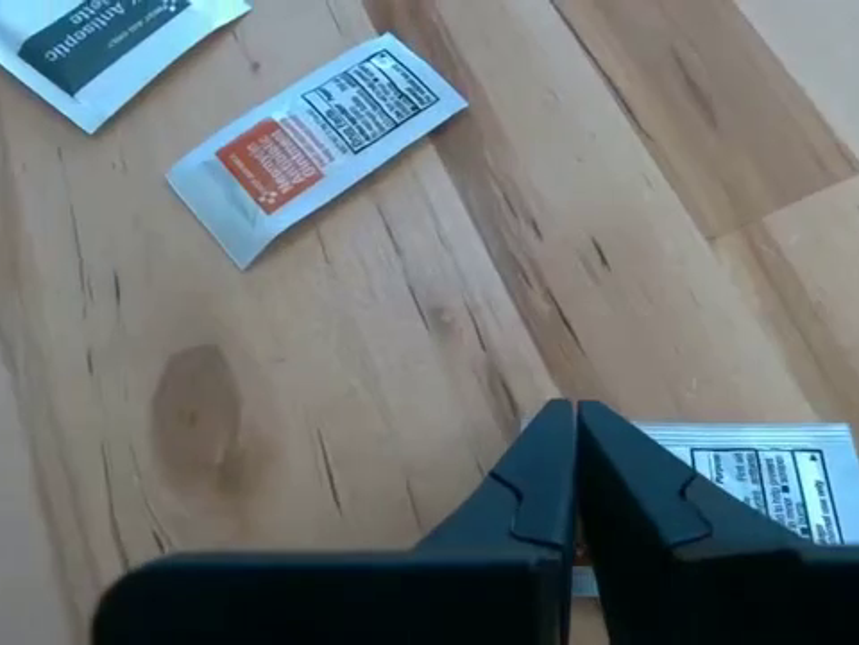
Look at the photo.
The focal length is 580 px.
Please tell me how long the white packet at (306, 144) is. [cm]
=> 4.9 centimetres.
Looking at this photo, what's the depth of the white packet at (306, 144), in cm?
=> 10.3 centimetres.
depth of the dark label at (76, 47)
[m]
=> 0.104 metres.
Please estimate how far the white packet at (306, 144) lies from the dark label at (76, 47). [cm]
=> 4.6 centimetres.
